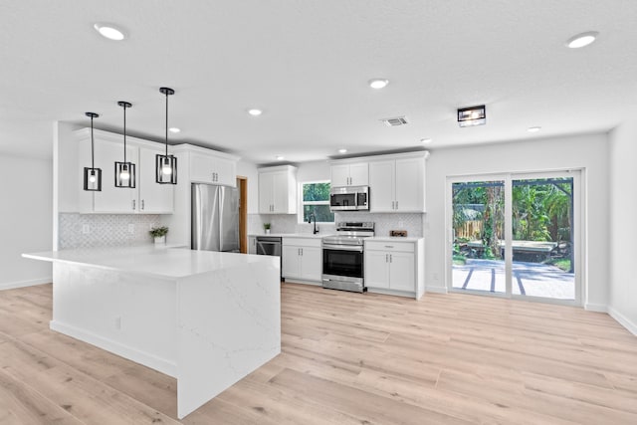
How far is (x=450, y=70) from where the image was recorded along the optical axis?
2451 millimetres

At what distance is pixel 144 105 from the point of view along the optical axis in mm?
3215

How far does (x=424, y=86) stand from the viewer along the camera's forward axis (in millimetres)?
2764

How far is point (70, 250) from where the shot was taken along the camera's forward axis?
3557 millimetres

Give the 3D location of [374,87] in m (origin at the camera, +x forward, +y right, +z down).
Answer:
(2.75, 0.48, -1.07)

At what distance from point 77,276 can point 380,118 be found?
3.63 metres

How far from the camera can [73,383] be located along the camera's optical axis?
246 centimetres

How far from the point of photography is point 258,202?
6.82 m

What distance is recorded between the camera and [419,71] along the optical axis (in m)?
2.48

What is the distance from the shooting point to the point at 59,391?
2.35 m

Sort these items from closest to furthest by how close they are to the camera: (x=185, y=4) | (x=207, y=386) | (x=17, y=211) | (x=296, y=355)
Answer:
(x=185, y=4)
(x=207, y=386)
(x=296, y=355)
(x=17, y=211)

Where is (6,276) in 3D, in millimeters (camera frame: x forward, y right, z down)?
(5754, -5549, 1133)

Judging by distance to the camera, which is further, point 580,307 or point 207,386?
point 580,307

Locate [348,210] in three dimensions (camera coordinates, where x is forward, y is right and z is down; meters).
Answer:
(5.81, 0.55, -0.04)

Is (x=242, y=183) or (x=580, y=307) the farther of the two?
(x=242, y=183)

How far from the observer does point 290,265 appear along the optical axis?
239 inches

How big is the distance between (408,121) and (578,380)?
287cm

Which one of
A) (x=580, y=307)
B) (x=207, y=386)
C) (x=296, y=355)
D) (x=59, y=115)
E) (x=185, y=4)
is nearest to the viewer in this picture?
(x=185, y=4)

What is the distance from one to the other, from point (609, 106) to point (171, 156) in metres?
4.32

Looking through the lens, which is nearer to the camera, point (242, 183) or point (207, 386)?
point (207, 386)

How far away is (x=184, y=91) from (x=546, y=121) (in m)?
3.96

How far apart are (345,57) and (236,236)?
3969 mm

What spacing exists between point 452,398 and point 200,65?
9.81 ft
